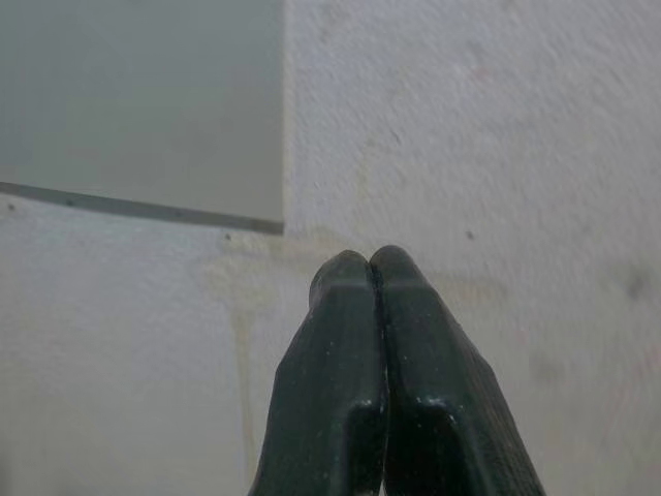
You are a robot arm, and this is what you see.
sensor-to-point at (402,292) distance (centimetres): 7.4
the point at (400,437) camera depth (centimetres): 6.1
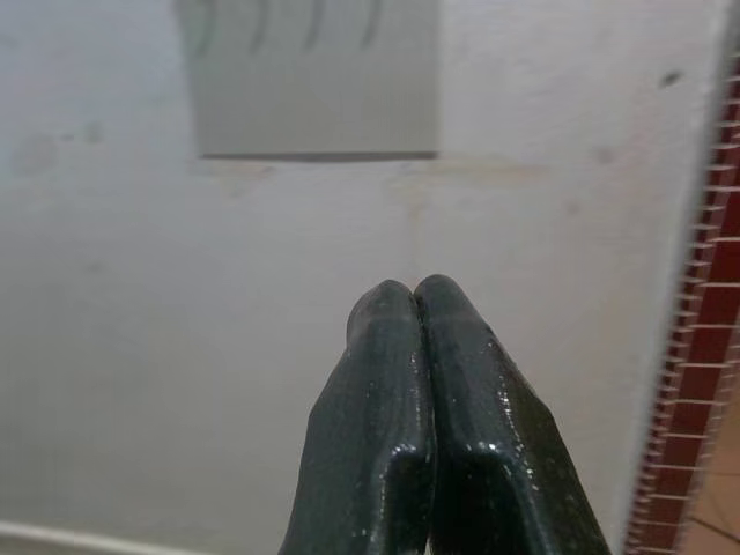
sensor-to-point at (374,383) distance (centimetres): 6.3
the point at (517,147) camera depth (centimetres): 50.9
